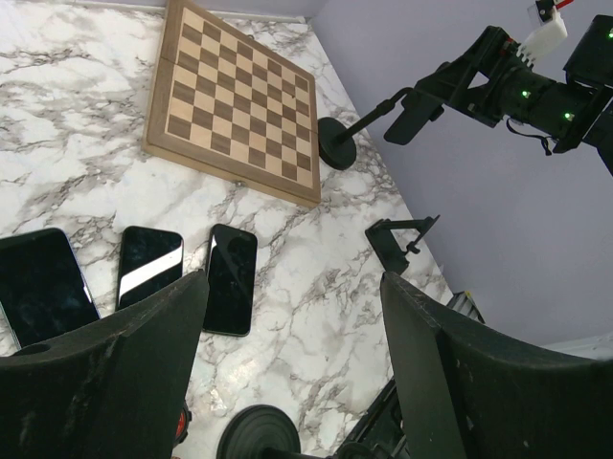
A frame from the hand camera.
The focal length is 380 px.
Q1. Pushing the marble in a straight line until it touches the phone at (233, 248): which way does the marble travel in the camera's view, right or left?
A) left
B) right
A1. B)

Q2. From the camera's view, a person staring at the marble hears 'look at the phone'. Which way do they turn, left or right?
A) right
B) left
A2. A)

